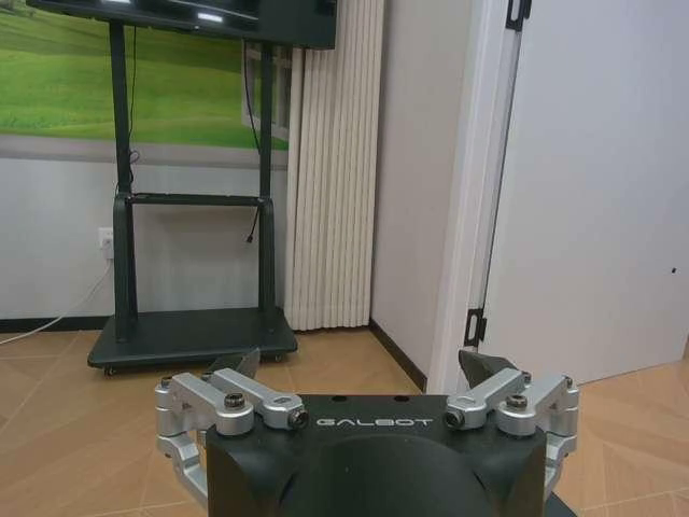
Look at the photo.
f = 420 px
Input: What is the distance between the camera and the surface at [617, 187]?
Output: Approximately 1.39 meters.
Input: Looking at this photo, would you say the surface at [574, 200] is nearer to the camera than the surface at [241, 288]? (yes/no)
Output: Yes.
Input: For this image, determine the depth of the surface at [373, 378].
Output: Approximately 1.53 meters.
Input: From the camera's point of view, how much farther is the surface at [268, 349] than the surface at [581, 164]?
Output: Approximately 0.20 meters.
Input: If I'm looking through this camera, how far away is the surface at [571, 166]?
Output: Approximately 1.29 meters.
